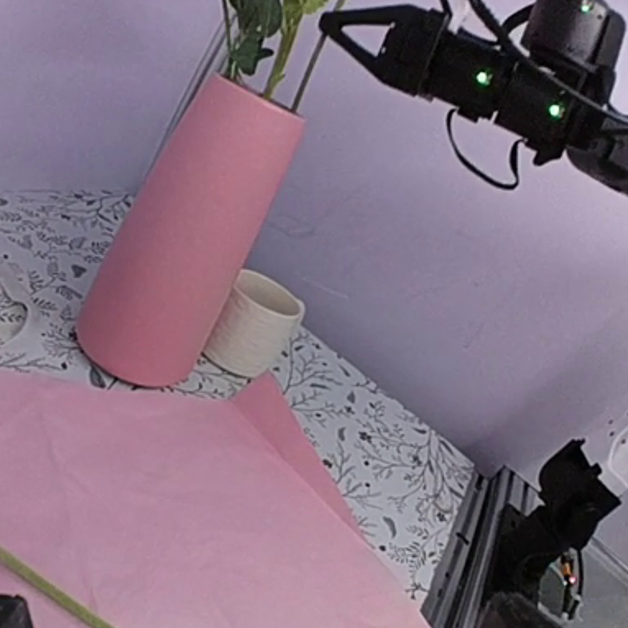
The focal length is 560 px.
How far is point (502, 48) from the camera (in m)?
0.341
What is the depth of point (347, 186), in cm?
79.8
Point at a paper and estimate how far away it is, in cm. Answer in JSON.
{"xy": [153, 503], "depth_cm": 39.9}
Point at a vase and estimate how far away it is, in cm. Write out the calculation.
Pixel: (175, 258)
Edge pixels: (132, 209), (243, 262)
Apparent span = √((243 − 132)² + (262 − 209)²) = 123 px
True span ≈ 10.4 cm
Depth = focal length × true span ÷ apparent span = 560 × 10.4 ÷ 123 = 47.3 cm
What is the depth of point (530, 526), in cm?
53.9
